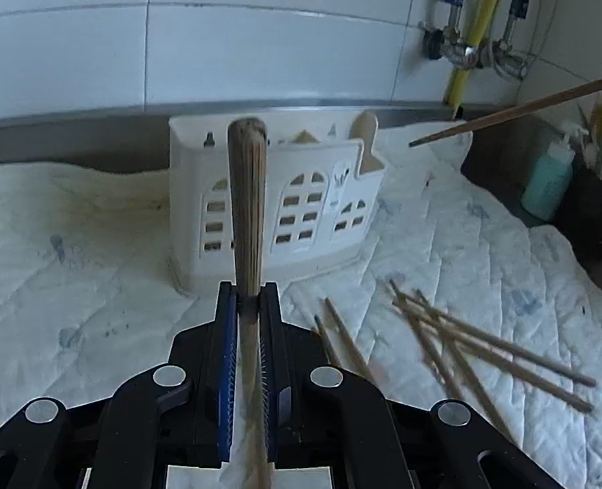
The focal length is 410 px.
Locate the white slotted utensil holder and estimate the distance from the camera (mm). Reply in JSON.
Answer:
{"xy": [301, 220], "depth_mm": 352}

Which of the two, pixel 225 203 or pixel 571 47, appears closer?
pixel 225 203

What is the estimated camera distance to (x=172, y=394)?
70 millimetres

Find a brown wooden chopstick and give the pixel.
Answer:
[247,200]

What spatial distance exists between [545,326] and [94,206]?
1.639 ft

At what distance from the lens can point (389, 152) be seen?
546 millimetres

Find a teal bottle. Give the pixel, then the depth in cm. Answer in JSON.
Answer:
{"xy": [549, 180], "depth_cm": 57.0}

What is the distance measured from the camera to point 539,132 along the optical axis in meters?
0.645

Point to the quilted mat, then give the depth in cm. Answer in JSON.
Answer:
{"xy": [12, 294], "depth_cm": 29.9}

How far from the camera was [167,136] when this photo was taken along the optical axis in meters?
0.404

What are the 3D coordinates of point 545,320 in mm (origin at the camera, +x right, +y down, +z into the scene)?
(271, 91, 395)

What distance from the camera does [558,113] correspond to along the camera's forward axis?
609 millimetres

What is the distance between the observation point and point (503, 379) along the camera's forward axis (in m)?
0.330

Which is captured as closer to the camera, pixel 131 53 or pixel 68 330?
pixel 68 330

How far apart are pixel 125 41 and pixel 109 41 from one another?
16 millimetres

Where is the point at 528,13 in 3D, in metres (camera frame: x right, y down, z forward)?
(0.418, -0.382, 0.565)

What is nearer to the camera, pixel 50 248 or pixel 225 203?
pixel 225 203

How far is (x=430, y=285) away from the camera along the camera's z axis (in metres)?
0.422

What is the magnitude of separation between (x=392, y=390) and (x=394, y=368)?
0.023 meters

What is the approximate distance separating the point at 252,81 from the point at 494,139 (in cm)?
47.1

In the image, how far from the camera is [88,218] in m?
0.394
